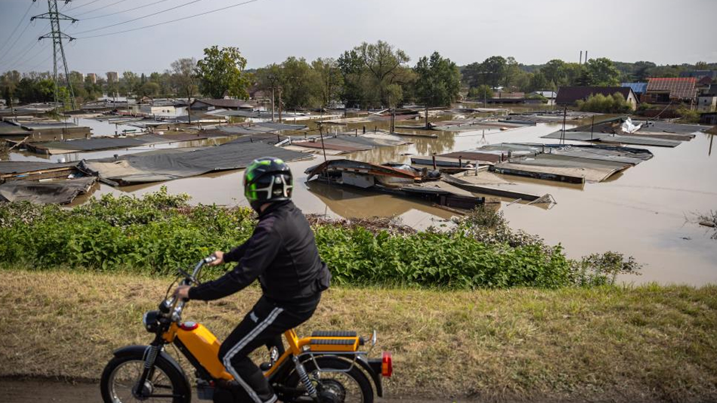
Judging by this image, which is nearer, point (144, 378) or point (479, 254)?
point (144, 378)

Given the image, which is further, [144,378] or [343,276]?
[343,276]

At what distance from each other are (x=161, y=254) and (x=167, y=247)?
18 centimetres

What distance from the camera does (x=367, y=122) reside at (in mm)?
59750

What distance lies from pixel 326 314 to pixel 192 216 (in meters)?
8.96

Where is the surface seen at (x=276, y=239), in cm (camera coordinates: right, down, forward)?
(-50, 23, 288)

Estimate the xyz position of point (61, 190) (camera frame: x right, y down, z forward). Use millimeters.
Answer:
(-11745, -449, 18625)

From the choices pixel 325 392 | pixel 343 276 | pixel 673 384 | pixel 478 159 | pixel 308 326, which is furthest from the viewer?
pixel 478 159

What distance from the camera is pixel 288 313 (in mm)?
3049

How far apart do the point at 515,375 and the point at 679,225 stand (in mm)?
15043

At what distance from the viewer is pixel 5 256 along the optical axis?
316 inches

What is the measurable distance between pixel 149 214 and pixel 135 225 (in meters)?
2.34

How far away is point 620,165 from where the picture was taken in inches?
1055

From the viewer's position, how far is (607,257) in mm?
11820

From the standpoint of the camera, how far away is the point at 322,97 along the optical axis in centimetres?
7694

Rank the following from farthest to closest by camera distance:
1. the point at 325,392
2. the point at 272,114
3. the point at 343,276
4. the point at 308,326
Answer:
1. the point at 272,114
2. the point at 343,276
3. the point at 308,326
4. the point at 325,392

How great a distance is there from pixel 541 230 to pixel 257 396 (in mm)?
13858

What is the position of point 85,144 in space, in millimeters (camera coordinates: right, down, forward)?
(-19439, -4045, 33594)

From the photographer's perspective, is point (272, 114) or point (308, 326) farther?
point (272, 114)

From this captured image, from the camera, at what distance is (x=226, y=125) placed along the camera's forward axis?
162ft

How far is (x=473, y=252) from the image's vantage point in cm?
810

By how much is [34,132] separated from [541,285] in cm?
4867

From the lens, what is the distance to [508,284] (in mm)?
7574
